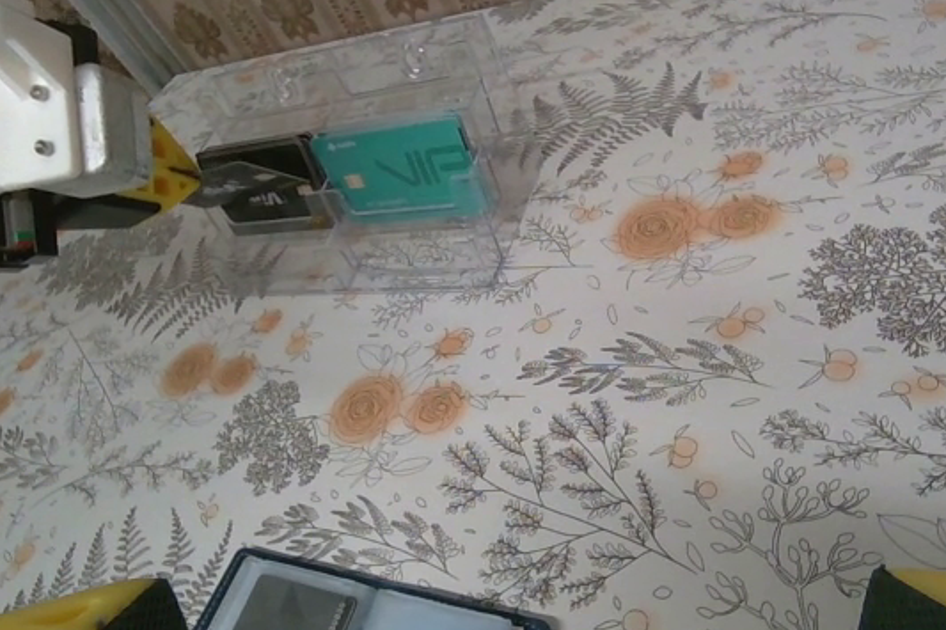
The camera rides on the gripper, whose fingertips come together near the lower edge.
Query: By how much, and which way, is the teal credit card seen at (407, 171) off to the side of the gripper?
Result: 5.7 cm to the left
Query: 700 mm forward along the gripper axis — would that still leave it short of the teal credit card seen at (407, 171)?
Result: no
